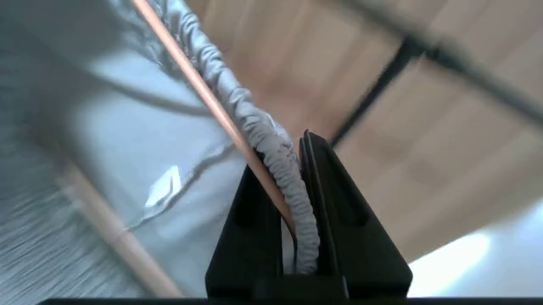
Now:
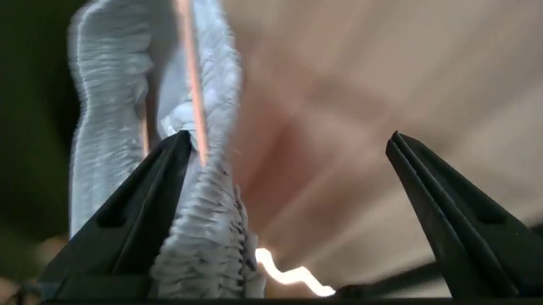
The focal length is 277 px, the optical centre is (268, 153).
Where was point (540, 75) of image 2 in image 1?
[391, 54]
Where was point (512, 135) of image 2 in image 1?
[389, 98]
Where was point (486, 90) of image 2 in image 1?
[366, 64]
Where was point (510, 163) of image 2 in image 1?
[393, 120]
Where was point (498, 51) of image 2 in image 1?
[366, 38]
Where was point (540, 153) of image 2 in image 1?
[407, 111]
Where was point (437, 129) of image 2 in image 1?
[344, 95]
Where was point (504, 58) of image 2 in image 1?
[370, 43]
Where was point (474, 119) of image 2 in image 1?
[364, 86]
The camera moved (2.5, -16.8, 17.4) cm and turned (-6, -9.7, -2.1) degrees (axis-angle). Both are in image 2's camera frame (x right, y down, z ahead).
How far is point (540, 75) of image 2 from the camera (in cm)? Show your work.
In image 1: (391, 54)
Lens distortion: small
Corrected for the turn = (391, 54) rotated by (6, 9.7, 2.1) degrees = (465, 14)
Shift in x = 465 - 540 = -75 px
Pixels from centre = 465 - 268 = 197 px
Depth = (focal length * move right - pixels from centre * move ahead) / shift = (277 * 2.5 - 197 * 17.4) / (-75) = (692.5 - 3427.8) / (-75) = -2735.3 / (-75) = 36.5 cm
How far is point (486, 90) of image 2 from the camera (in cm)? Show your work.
In image 1: (366, 64)
Lens distortion: small
Corrected for the turn = (366, 64) rotated by (6, 9.7, 2.1) degrees = (433, 27)
Shift in y = 27 - 90 = -63 px
Pixels from centre = 27 - 153 = -126 px
Depth = (focal length * move down - pixels from centre * move ahead) / shift = (277 * (-16.8) - (-126) * 17.4) / (-63) = (-4653.6 - (-2192.4)) / (-63) = -2461.2 / (-63) = 39.1 cm
